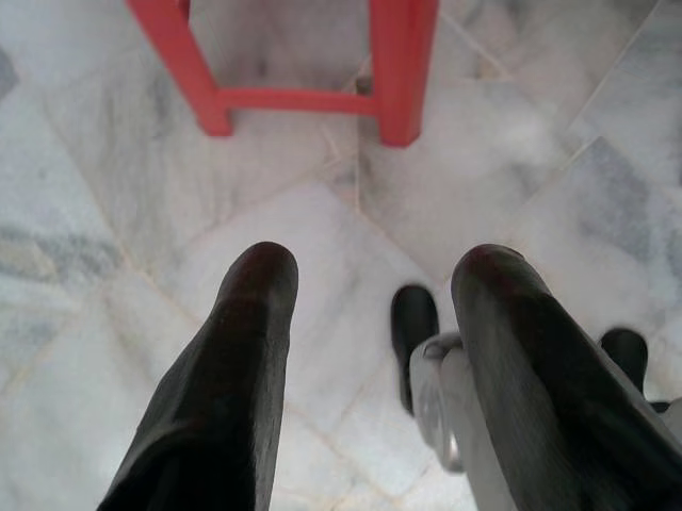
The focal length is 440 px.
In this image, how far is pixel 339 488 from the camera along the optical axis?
65.4 centimetres

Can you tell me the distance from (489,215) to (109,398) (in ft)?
2.159

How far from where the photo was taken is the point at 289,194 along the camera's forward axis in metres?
0.676

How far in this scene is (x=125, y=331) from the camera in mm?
680

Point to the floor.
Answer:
(128, 246)

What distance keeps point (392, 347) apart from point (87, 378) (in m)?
0.481

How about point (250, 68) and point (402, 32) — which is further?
point (250, 68)

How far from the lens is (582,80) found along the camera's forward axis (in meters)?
0.666

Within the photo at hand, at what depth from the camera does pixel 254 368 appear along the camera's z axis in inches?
2.47

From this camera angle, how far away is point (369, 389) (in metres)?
0.658

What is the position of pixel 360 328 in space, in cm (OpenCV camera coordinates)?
(2.6, 10.7, 66.4)

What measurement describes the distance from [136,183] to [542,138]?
0.641 meters

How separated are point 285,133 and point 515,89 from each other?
1.199 feet

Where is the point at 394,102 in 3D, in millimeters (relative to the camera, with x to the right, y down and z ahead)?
(62, -190, 525)

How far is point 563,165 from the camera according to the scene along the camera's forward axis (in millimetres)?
662

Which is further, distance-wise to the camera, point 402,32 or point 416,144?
point 416,144

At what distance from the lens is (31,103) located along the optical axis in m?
0.699
